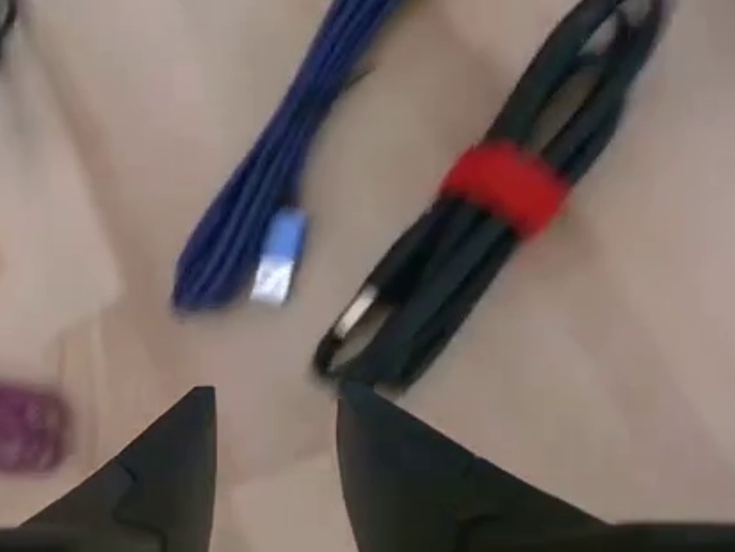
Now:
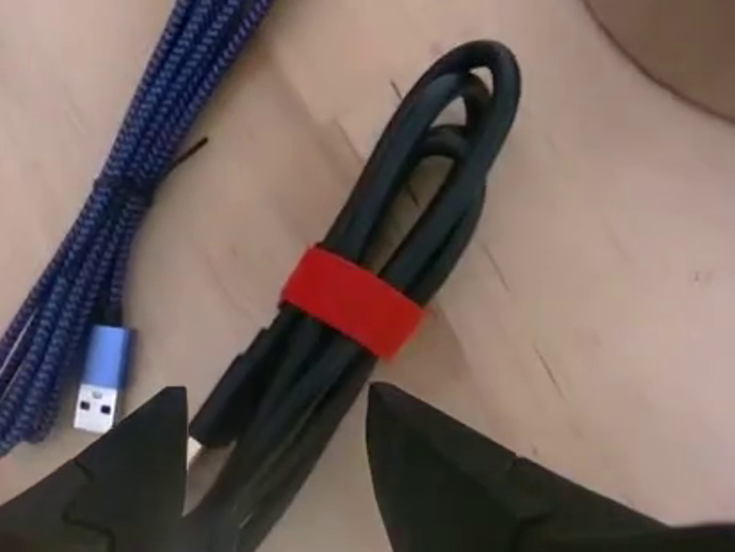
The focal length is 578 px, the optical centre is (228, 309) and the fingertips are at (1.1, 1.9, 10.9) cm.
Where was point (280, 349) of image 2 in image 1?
[439, 231]
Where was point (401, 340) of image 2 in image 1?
[546, 220]
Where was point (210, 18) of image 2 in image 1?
out of view
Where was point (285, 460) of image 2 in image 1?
[433, 324]
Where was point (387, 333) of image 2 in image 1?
[533, 214]
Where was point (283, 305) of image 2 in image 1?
[444, 192]
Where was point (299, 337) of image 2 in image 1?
[456, 221]
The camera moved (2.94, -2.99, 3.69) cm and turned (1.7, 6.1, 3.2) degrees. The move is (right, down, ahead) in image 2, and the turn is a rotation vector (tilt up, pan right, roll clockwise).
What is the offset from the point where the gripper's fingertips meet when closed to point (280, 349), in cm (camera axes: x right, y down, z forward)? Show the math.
Match in image 1: (439, 231)
Lens distortion: small
Corrected for the turn = (439, 231) rotated by (-1.7, -6.1, -3.2) degrees = (367, 241)
Disparity in y = 241 − 349 = -108 px
Pixels from centre = 241 − 309 = -68 px
Depth = (focal length × move down − pixels from centre × move ahead) / disparity = (578 × (-2.99) − (-68) × 3.69) / (-108) = (-1728.22 − (-250.92)) / (-108) = -1477.3 / (-108) = 13.7 cm
Right of the camera = (x − centre x) × depth / focal length = (280 − 228) × 13.7 / 578 = 1.2 cm
Down from the camera = (y − centre y) × depth / focal length = (349 − 309) × 13.7 / 578 = 0.9 cm
From the fingertips = (right, down, depth) − fingertips = (1.2, 0.9, 13.7) − (1.1, 1.9, 10.9) = (0.1, -1.0, 2.8) cm
Between the fingers? no
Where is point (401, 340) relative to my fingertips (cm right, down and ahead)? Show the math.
Match in image 1: (546, 220)
Lens distortion: small
Corrected for the turn = (546, 220) rotated by (-1.7, -6.1, -3.2) degrees = (464, 226)
Disparity in y = 226 − 340 = -114 px
Pixels from centre = 226 − 309 = -83 px
Depth = (focal length × move down − pixels from centre × move ahead) / disparity = (578 × (-2.99) − (-83) × 3.69) / (-114) = (-1728.22 − (-306.27)) / (-114) = -1421.95 / (-114) = 12.5 cm
Right of the camera = (x − centre x) × depth / focal length = (401 − 228) × 12.5 / 578 = 3.7 cm
Down from the camera = (y − centre y) × depth / focal length = (340 − 309) × 12.5 / 578 = 0.7 cm
From the fingertips = (right, down, depth) − fingertips = (3.7, 0.7, 12.5) − (1.1, 1.9, 10.9) = (2.6, -1.2, 1.6) cm
Between the fingers? no
